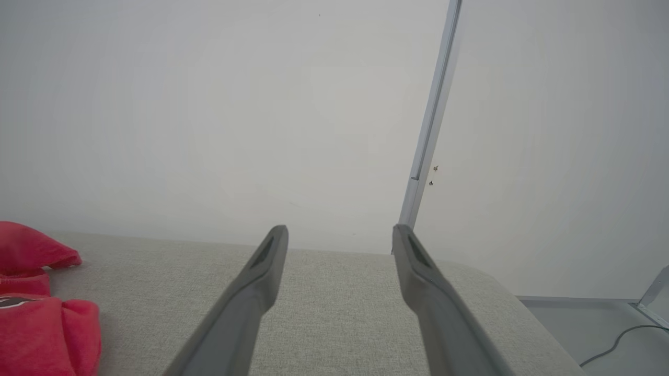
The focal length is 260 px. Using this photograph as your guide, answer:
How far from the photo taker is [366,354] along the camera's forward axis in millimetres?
261

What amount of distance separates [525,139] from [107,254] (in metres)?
0.872

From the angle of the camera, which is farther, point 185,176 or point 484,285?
point 185,176

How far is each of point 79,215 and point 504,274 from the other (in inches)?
44.06

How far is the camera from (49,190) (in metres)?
0.514

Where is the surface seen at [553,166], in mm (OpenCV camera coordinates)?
(579, -55, 669)

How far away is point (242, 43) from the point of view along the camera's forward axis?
472 mm

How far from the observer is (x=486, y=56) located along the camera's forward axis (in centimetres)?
55.2

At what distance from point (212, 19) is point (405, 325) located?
574mm

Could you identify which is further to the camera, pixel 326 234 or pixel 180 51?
pixel 326 234

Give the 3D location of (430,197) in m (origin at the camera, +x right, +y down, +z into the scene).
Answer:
(0.245, 0.027, 0.658)

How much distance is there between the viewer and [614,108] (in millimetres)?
627

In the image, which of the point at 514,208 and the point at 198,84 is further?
the point at 514,208

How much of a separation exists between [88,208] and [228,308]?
2.241 ft

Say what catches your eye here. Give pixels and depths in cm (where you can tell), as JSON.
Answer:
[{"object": "metal post", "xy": [428, 125], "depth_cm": 57.1}, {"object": "garment", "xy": [36, 308]}]

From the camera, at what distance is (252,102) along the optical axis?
0.509 metres

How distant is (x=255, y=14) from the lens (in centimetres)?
45.9

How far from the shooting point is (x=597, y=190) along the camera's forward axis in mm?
717
